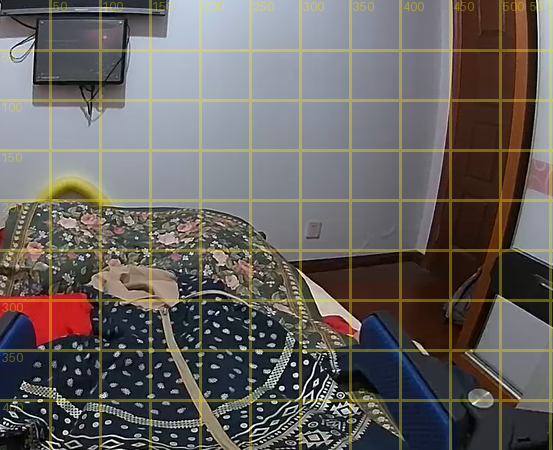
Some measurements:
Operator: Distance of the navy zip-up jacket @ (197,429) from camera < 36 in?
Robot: yes
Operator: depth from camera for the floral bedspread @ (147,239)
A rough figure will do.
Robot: 38 in
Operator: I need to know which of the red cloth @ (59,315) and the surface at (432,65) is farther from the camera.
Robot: the surface at (432,65)
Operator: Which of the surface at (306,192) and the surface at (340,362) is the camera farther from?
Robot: the surface at (306,192)
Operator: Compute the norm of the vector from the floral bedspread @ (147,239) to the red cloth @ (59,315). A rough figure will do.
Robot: 16 in
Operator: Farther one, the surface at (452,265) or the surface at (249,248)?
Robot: the surface at (452,265)
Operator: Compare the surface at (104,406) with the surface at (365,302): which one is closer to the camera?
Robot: the surface at (104,406)
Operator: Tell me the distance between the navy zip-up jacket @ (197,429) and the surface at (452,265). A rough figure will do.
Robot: 87 in
